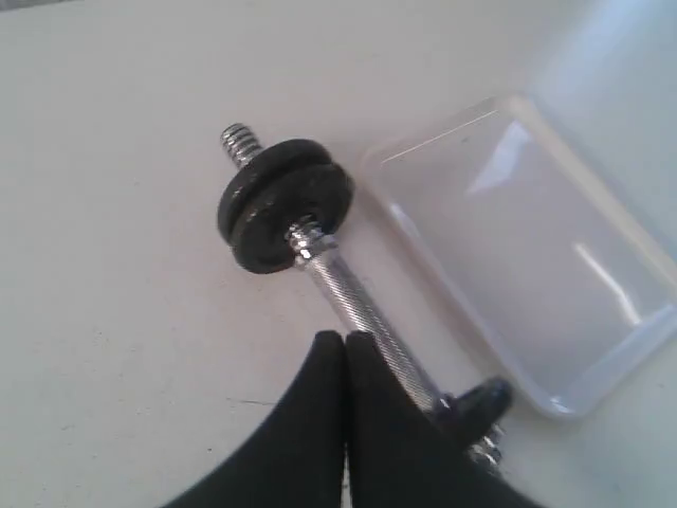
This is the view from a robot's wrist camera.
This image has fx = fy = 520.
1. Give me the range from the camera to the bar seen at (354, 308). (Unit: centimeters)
Roughly 33.7 centimeters.
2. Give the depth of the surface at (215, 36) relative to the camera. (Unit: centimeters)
Roughly 47.8 centimeters.
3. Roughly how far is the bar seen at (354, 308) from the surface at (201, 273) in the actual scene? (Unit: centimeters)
That's roughly 11.7 centimeters.
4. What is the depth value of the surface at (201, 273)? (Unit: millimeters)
It's roughly 374 millimeters from the lens.
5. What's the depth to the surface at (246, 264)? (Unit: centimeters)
I'd say 34.9 centimeters.
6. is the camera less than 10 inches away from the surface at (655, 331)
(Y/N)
N
